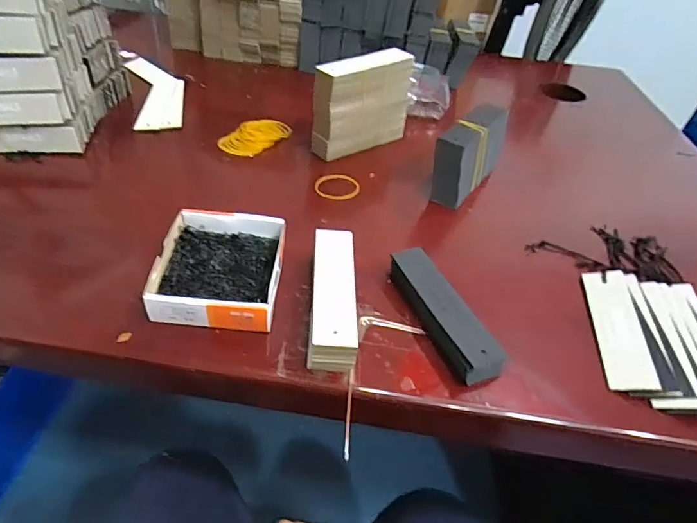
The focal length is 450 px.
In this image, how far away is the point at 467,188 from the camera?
51.8 cm

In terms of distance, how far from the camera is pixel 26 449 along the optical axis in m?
0.940

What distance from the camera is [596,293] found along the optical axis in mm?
434

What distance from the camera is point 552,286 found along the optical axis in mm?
460

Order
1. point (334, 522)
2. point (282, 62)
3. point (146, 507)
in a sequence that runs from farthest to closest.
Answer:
point (334, 522) → point (282, 62) → point (146, 507)

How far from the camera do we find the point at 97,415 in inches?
41.98

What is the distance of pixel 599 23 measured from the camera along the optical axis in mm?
1920

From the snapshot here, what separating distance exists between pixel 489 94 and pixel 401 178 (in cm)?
86.4

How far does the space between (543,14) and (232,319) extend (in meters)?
1.202

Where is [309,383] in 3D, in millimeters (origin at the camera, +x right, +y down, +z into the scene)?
(-29, 91, 338)

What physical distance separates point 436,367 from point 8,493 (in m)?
1.050

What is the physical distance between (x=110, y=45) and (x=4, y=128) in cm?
19.0

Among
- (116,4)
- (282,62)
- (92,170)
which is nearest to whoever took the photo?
(92,170)

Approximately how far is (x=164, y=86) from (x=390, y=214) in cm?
37.6

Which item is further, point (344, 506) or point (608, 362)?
point (344, 506)

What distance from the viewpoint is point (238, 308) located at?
1.119ft

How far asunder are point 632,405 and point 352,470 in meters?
0.722

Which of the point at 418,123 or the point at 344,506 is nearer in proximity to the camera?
the point at 418,123

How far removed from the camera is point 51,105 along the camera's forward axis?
0.459 m

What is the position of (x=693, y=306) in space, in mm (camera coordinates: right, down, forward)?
(297, 39, 424)

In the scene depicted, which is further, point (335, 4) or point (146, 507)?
point (335, 4)

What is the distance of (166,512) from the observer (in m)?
0.442

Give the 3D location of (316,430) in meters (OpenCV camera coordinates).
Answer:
(-0.073, 0.374, 1.000)
